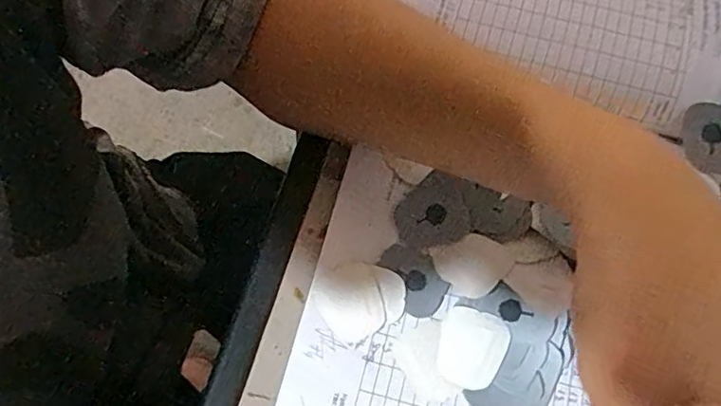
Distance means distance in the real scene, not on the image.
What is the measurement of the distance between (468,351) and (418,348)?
2.5 centimetres

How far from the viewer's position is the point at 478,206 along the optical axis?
0.312 metres

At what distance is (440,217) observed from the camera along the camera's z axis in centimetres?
31.5

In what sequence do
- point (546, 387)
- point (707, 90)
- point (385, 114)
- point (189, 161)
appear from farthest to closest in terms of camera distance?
point (189, 161) → point (707, 90) → point (546, 387) → point (385, 114)

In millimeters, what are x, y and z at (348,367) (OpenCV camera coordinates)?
(-6, 83, 291)

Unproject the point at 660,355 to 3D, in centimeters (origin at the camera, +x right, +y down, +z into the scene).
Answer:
(9.5, 4.8, 18.3)

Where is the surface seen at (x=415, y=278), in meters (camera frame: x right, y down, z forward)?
(0.030, 0.040, 0.307)

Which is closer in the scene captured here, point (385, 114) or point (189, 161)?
point (385, 114)

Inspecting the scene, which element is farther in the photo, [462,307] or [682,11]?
[682,11]

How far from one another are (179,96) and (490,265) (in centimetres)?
104.0

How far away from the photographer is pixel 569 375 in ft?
0.959

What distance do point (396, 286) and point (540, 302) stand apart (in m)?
0.072

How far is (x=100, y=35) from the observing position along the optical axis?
28.0cm

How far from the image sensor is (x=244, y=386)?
0.959 ft

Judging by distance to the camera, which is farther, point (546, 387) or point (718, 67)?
point (718, 67)

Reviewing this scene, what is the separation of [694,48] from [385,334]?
0.768 ft

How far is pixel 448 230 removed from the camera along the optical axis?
0.313 meters

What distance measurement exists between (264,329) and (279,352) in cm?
1.5

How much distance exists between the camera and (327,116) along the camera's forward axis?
29.1cm

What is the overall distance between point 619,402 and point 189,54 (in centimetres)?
24.7

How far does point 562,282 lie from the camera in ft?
0.925

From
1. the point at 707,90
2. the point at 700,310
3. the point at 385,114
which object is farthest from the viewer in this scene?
the point at 707,90

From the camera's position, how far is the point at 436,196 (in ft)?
1.045
